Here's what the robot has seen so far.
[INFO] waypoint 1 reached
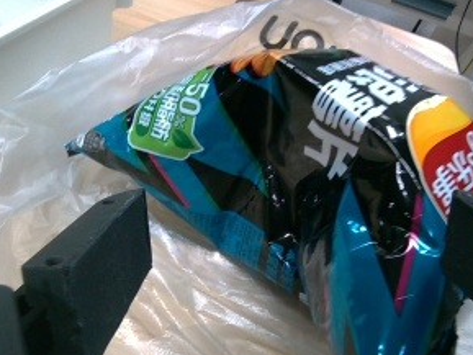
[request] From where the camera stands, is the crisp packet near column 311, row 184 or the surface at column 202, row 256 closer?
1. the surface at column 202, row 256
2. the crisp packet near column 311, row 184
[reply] 2.
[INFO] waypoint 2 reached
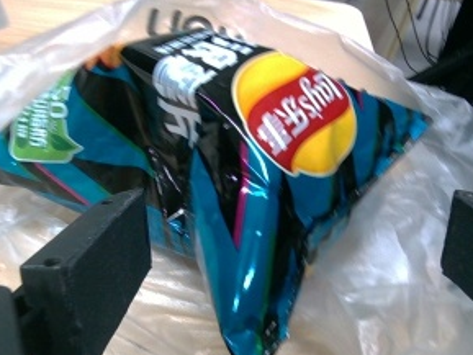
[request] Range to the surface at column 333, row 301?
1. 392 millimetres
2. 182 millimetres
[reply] 2.
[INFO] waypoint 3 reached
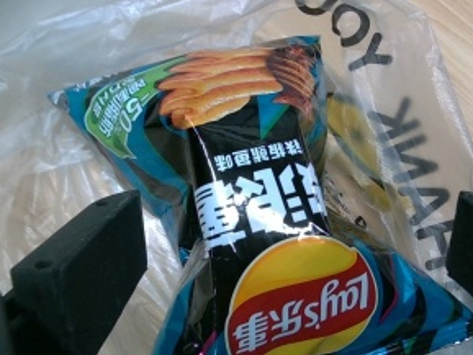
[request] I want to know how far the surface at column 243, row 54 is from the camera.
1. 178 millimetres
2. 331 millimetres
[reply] 1.
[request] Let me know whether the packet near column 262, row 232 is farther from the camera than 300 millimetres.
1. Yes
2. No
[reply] 2.
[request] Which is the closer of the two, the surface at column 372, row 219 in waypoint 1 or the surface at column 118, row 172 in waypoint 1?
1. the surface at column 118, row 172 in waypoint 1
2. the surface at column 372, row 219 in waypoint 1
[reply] 2.
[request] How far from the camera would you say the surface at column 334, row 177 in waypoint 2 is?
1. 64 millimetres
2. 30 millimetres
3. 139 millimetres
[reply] 3.
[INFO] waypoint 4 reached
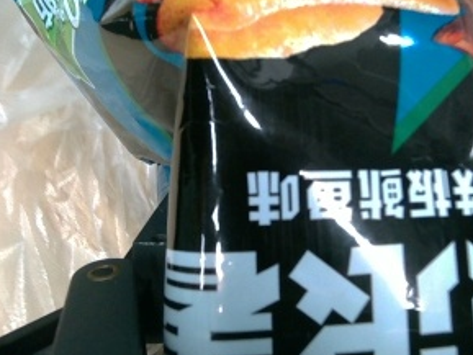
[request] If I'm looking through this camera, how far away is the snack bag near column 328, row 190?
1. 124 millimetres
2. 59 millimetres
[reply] 2.
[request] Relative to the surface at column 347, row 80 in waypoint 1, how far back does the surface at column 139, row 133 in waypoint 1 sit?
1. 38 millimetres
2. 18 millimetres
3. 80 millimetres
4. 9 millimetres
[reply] 1.
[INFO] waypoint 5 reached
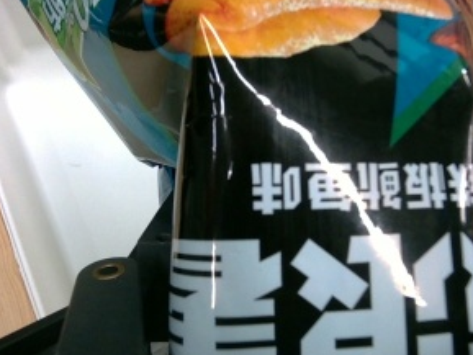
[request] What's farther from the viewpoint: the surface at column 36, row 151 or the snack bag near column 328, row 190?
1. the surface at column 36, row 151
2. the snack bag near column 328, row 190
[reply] 1.
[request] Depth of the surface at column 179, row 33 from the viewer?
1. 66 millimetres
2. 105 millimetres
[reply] 1.
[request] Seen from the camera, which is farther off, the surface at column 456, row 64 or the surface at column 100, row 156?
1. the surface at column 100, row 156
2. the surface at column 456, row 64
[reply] 1.
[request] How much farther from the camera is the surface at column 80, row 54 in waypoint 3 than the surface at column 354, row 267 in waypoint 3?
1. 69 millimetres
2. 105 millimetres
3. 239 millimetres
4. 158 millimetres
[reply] 1.
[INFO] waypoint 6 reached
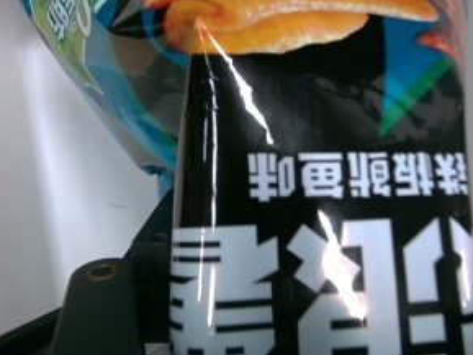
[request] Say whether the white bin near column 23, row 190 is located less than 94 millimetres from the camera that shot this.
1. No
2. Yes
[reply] 1.
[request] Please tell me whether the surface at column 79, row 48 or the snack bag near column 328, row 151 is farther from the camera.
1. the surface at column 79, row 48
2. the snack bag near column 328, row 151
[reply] 1.
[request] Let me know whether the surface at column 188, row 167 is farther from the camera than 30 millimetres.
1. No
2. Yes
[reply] 2.
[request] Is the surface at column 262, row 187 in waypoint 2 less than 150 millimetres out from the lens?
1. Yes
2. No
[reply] 1.
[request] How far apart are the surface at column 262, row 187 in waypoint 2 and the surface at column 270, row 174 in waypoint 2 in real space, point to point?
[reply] 5 millimetres
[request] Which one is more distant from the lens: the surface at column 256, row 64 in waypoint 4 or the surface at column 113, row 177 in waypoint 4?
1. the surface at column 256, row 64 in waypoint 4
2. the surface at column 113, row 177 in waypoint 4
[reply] 2.
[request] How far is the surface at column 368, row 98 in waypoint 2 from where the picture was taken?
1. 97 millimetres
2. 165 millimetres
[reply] 2.
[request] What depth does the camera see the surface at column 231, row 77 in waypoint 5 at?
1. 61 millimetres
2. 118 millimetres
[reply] 1.
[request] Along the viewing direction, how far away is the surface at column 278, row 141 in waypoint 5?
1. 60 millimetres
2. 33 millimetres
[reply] 1.
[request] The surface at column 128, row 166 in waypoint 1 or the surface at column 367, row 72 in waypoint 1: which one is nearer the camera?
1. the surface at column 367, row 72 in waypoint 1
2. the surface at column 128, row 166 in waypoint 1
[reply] 1.
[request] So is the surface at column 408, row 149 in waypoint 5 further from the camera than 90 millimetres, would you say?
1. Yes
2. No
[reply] 2.
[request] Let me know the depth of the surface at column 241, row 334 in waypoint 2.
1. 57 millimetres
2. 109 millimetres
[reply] 2.
